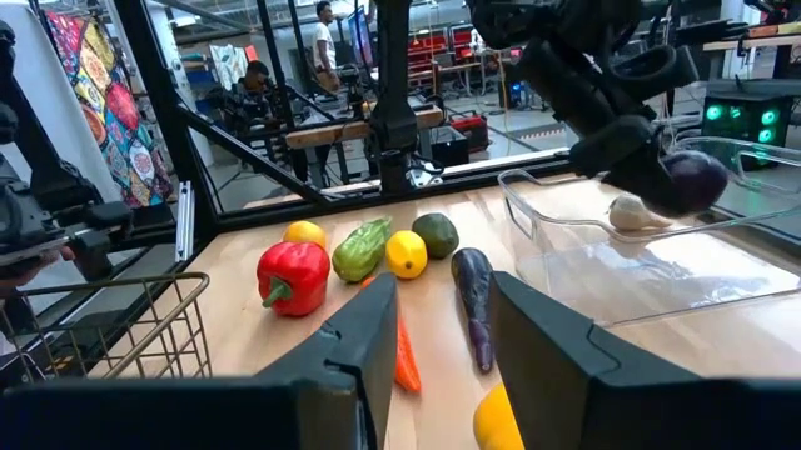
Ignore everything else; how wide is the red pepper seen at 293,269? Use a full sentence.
Width-wise, the red pepper seen at 293,269 comes in at 0.071 meters.

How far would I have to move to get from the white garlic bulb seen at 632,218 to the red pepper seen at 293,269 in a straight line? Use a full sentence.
The actual distance between the white garlic bulb seen at 632,218 and the red pepper seen at 293,269 is close to 0.394 meters.

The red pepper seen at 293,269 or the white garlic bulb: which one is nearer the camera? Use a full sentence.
Looking at the red pepper seen at 293,269 and the white garlic bulb, the camera sits closer to the red pepper.

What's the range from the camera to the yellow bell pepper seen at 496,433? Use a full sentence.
The distance from the camera to the yellow bell pepper seen at 496,433 is 0.209 meters.

